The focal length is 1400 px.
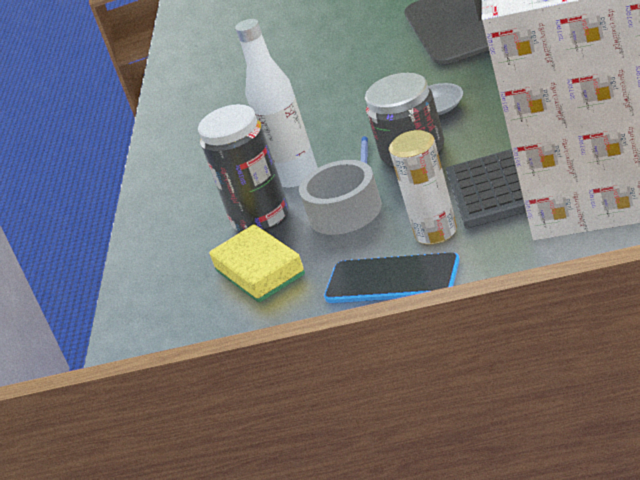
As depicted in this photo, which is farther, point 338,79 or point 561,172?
point 338,79

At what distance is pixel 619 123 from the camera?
5.033ft

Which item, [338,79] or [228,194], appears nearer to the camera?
[228,194]

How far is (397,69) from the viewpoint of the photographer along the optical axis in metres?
2.069

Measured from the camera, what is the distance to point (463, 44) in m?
2.055

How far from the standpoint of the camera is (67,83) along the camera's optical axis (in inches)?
182.04

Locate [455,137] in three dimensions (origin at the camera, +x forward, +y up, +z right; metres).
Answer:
(1.869, 0.137, 0.180)

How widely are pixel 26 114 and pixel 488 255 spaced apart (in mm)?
3125

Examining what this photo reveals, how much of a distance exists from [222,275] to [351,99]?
412mm

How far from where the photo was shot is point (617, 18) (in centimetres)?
146.1

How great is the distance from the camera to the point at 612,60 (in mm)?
1490

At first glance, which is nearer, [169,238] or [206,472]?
[206,472]

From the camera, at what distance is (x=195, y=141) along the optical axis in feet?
6.748

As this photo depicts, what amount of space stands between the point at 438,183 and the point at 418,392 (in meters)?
0.446

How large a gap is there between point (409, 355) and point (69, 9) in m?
4.159

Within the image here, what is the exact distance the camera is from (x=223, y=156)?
5.713 ft

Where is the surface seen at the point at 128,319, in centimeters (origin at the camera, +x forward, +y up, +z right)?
(173.0, -9.8, -23.6)
